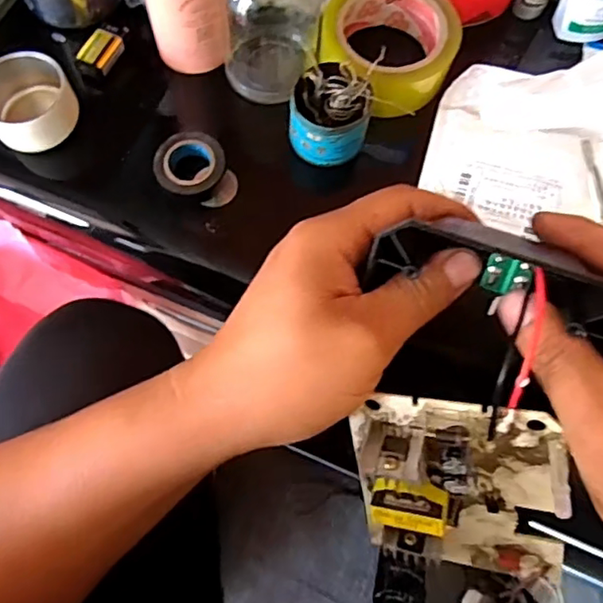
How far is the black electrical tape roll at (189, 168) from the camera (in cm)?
44.3
